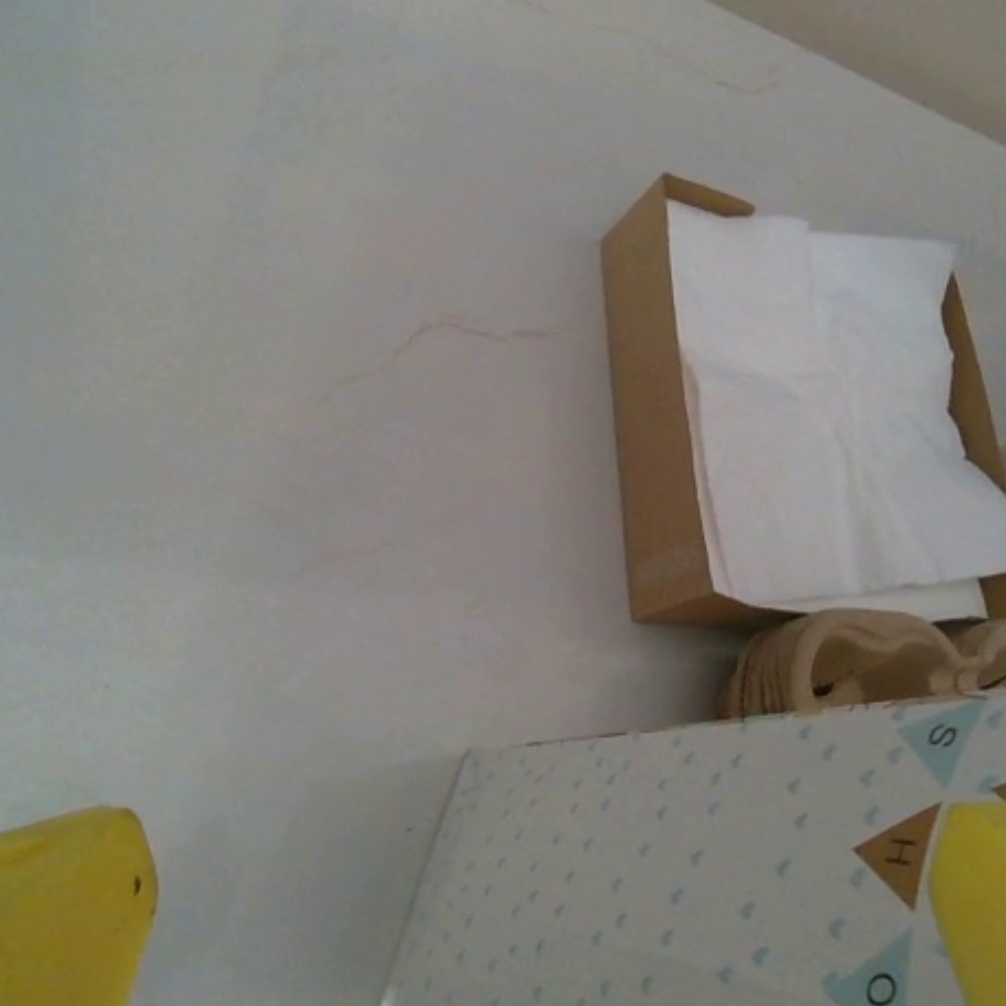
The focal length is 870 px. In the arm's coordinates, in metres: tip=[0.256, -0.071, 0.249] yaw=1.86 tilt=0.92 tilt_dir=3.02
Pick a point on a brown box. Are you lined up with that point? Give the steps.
Brown box: pixel (665, 549)
Going straight down, the gripper lands at: (212, 858)
Error right in the picture: about 0.166 m
Error up in the picture: about 0.125 m
Picture right, in the arm's axes = (cos(yaw), sin(yaw)) = (cos(1.86), sin(1.86)) = (-0.285, 0.958)
Picture up, in the arm's axes = (-sin(yaw), cos(yaw)) = (-0.958, -0.285)
Move = error right * picture right + error up * picture up = 0.166 * (-0.285, 0.958) + 0.125 * (-0.958, -0.285) = (-0.167, 0.123) m
New position = tip + move = (0.256, -0.071) + (-0.167, 0.123) = (0.089, 0.052) m
Length of the move = sqrt((-0.167)^2 + 0.123^2) = 0.207 m
Lined up (within 0.02 m)? 0.207 >= 0.02, so no
